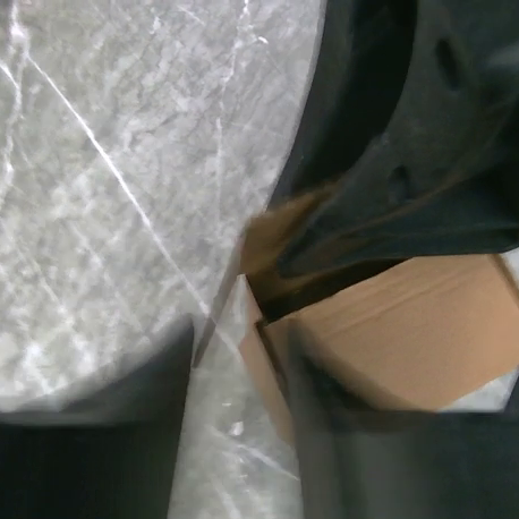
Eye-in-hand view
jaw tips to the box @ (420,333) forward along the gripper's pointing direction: 1.1 cm
